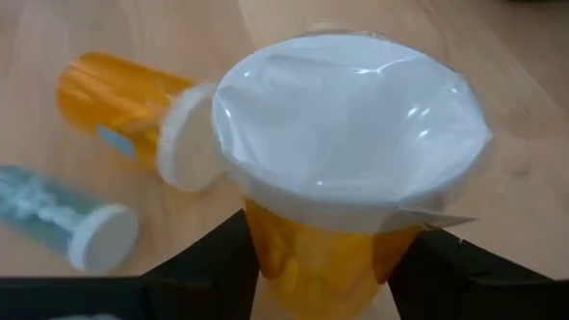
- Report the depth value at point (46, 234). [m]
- Approximately 0.117 meters
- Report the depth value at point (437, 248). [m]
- Approximately 0.070 meters
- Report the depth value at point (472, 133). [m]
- Approximately 0.046 meters
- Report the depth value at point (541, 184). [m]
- Approximately 0.139 meters
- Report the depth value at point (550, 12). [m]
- Approximately 0.192 meters
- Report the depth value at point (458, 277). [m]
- Approximately 0.060 meters
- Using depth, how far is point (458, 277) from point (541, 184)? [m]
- Approximately 0.114 meters
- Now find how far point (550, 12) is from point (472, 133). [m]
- Approximately 0.219 meters
